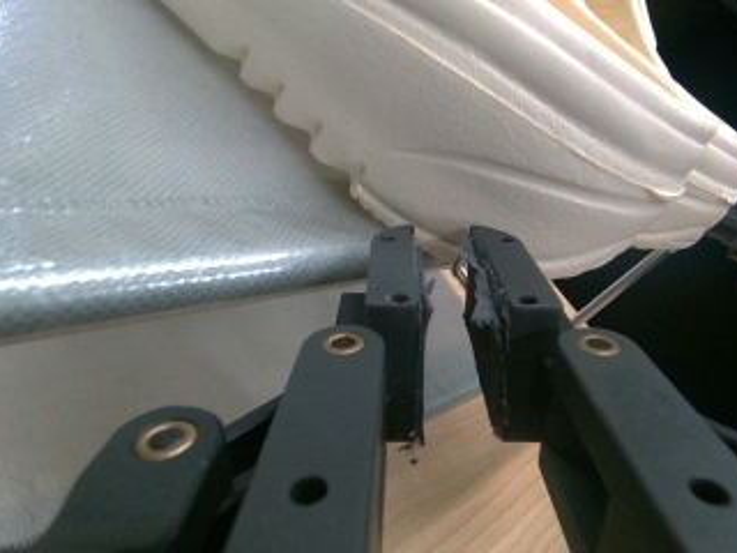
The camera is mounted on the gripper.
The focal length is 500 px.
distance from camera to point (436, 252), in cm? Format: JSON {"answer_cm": 13.7}
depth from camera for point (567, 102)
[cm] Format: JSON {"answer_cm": 11.2}
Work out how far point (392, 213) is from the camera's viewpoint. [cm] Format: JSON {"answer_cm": 13.8}
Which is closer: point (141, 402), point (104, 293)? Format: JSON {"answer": "point (104, 293)"}
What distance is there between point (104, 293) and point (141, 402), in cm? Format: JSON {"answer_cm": 20.8}
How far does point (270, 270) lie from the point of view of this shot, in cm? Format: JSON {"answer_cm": 10.4}
